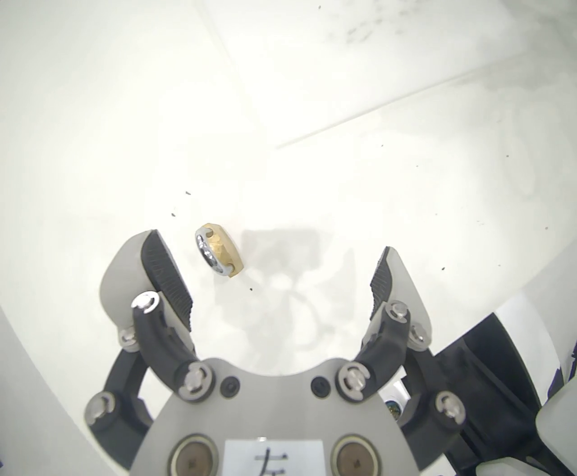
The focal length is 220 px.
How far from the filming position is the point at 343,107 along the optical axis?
0.624ft

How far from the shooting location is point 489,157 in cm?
19.9

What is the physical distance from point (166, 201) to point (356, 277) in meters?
0.185

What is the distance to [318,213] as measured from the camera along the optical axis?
0.194 m

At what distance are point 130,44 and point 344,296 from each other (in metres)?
0.303

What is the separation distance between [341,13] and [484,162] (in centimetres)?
19.8

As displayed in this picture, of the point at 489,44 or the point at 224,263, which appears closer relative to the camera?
the point at 224,263

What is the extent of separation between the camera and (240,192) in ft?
0.626

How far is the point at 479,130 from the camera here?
0.197 metres

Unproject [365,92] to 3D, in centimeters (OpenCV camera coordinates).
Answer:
(7.8, -13.3, 19.0)

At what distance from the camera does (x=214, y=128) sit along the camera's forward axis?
0.613 feet

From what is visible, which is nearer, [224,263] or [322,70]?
[224,263]

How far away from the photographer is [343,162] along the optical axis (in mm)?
193

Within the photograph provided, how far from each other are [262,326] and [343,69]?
0.245 meters

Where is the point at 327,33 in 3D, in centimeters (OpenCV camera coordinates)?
(4.3, -18.7, 18.6)

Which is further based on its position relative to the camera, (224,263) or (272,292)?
(272,292)

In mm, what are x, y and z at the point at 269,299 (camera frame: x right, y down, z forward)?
(-10, 55, 196)

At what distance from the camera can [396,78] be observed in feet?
0.625

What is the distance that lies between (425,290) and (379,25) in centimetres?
25.4

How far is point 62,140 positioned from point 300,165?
8.60 inches

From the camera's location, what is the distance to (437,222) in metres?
0.199
